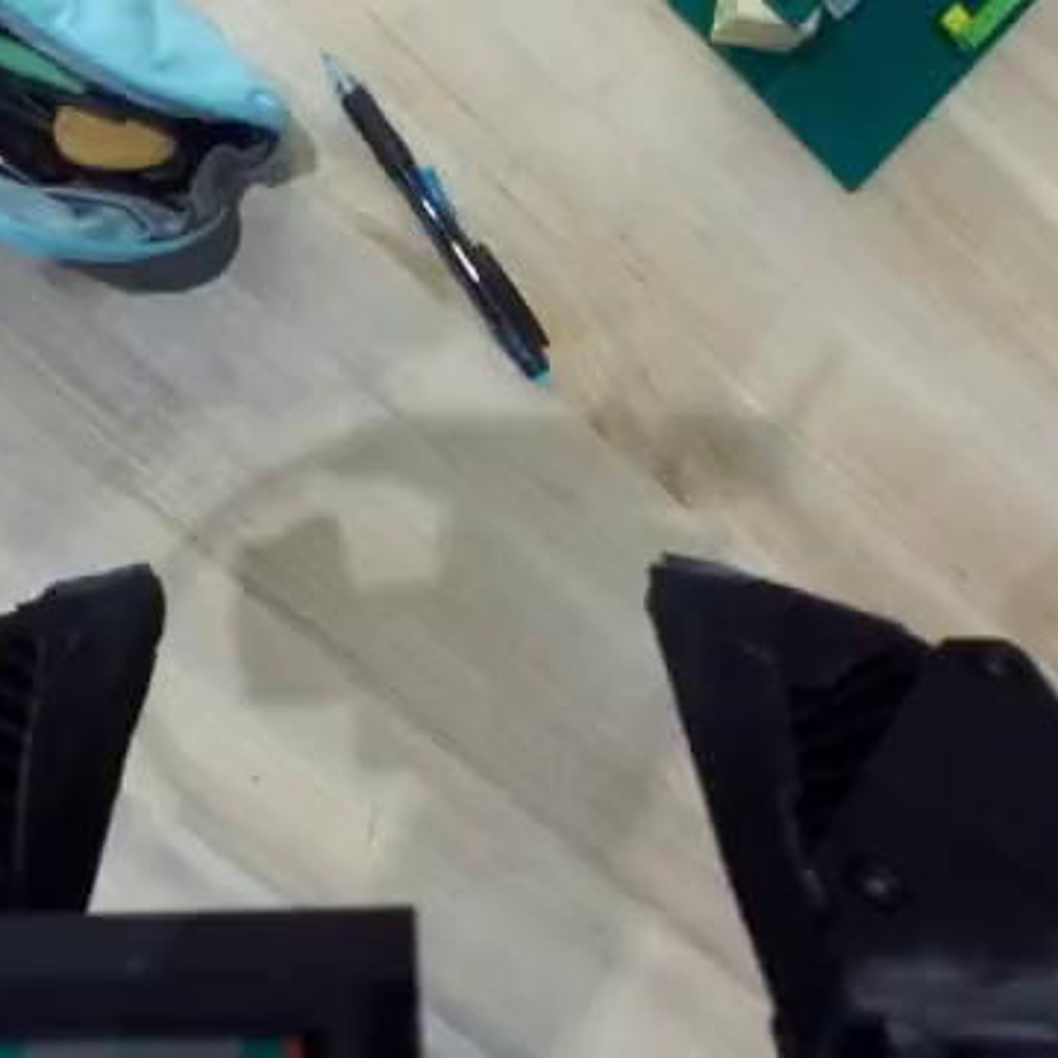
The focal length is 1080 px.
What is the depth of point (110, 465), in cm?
41.5
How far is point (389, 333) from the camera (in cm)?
41.7
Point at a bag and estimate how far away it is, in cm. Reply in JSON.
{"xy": [145, 230], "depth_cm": 35.2}
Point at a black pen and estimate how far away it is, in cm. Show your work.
Position in the image: (498, 304)
Edge pixels: (329, 56), (549, 375)
Size in pixels = √((549 - 329)² + (375 - 56)²) = 388 px
True size ≈ 14.6 cm
Distance from the camera = focal length · true size / size in pixels = 1080 · 14.6 / 388 = 40.6 cm
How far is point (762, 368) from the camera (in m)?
0.426
